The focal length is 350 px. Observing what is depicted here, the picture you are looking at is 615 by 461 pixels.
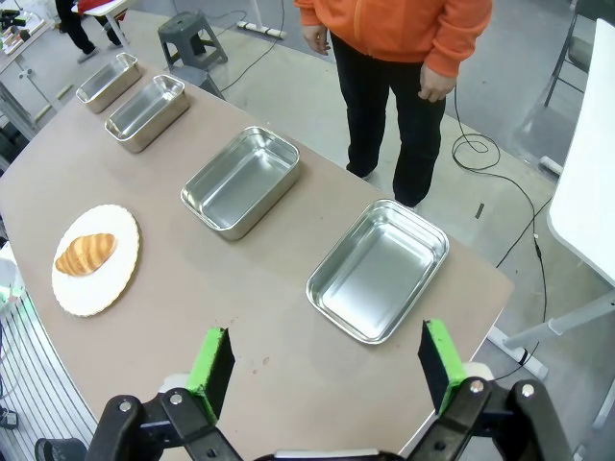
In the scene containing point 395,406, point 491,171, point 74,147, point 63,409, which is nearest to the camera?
point 395,406

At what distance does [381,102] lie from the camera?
1.14 m

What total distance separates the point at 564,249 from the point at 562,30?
227.7 cm

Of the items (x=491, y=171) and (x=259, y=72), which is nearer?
(x=491, y=171)

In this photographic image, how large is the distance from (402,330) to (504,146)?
1.59m

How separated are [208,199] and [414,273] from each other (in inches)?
14.32

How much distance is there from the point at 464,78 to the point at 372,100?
1202mm

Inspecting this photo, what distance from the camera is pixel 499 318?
4.099 feet

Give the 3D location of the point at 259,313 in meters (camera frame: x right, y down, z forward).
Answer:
(-0.069, 0.110, 0.491)

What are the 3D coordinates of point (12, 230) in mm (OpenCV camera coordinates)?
(-746, -19, 651)

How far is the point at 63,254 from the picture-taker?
0.55m

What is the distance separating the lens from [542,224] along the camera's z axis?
1.39 m

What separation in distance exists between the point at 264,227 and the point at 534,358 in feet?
4.07

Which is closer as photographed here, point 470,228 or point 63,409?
point 63,409

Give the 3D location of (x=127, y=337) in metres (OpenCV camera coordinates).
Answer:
(-0.295, 0.163, 0.498)

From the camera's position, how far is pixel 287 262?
51.8 centimetres

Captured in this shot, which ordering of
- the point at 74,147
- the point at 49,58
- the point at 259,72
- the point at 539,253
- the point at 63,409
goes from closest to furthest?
the point at 63,409, the point at 74,147, the point at 539,253, the point at 259,72, the point at 49,58

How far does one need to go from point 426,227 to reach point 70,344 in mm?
630

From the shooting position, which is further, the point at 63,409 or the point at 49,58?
the point at 49,58

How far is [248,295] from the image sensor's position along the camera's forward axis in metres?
0.51

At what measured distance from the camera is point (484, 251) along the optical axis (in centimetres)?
138.8

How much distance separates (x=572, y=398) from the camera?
3.376 feet

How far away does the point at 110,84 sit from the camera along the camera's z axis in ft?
2.40
